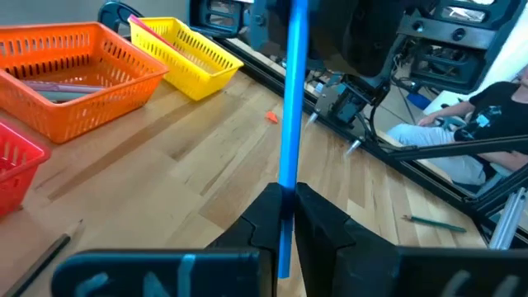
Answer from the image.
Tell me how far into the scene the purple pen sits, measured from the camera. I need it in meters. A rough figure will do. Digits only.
0.27

